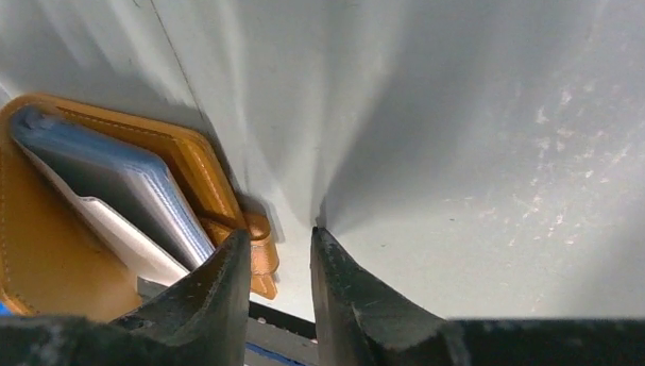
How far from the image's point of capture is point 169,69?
0.110 meters

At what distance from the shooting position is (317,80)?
9.6 cm

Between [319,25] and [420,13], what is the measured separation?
1.9 centimetres

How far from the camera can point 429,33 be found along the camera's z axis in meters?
0.078

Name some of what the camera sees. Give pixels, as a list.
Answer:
- tab clasp (258, 246)

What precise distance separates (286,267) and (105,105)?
90 millimetres

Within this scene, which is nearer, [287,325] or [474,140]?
[474,140]

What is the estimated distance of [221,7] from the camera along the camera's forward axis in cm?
8.9

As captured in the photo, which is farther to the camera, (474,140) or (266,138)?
(266,138)

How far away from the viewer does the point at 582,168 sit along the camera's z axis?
9.0 cm

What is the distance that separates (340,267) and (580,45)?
0.210ft

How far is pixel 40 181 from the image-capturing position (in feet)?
0.467

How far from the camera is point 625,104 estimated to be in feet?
0.252

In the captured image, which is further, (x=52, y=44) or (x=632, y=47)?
(x=52, y=44)

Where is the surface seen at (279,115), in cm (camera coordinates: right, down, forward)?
(-1.0, -1.6, 10.9)

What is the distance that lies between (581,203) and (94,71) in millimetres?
124

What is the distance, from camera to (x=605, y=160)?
87 millimetres

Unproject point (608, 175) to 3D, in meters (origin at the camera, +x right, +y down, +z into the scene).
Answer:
(0.053, -0.001, 0.089)
